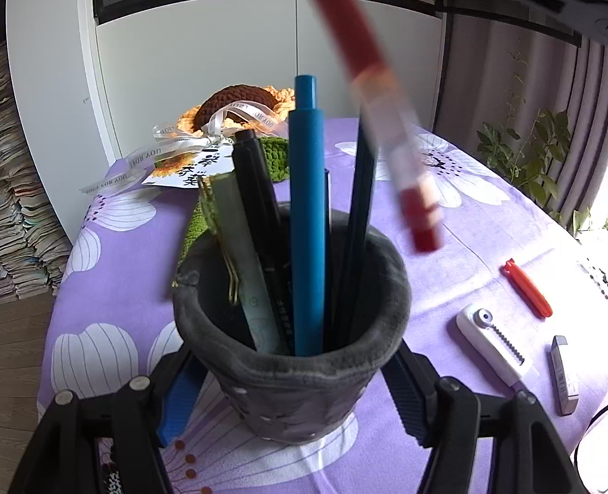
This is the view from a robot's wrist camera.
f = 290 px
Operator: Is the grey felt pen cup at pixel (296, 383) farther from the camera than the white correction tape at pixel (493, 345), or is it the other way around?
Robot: the white correction tape
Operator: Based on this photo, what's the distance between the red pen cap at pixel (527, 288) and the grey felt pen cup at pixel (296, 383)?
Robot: 236 mm
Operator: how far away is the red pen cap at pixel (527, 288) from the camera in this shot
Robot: 189 mm
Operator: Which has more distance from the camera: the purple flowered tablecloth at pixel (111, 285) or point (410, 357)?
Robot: the purple flowered tablecloth at pixel (111, 285)
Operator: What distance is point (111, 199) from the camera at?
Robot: 301 mm
